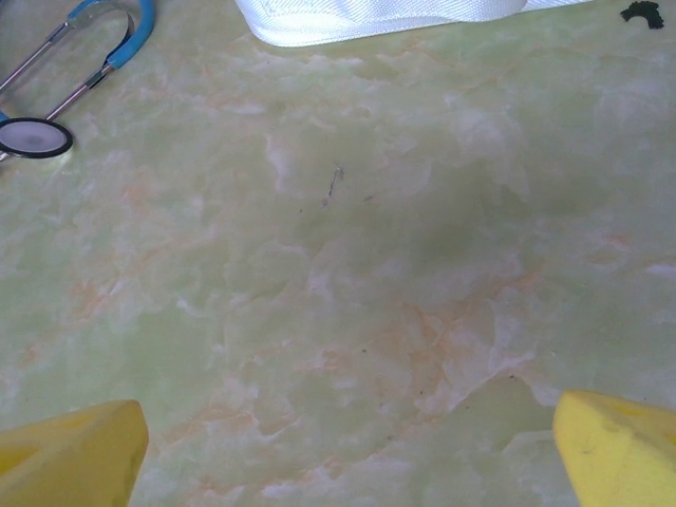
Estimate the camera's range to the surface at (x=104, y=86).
~11.9 inches
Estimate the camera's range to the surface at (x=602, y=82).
~8.4 inches
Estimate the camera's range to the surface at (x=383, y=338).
~8.0 inches
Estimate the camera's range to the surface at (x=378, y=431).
~7.5 inches
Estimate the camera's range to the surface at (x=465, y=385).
~7.4 inches
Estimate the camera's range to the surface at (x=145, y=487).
~8.2 inches
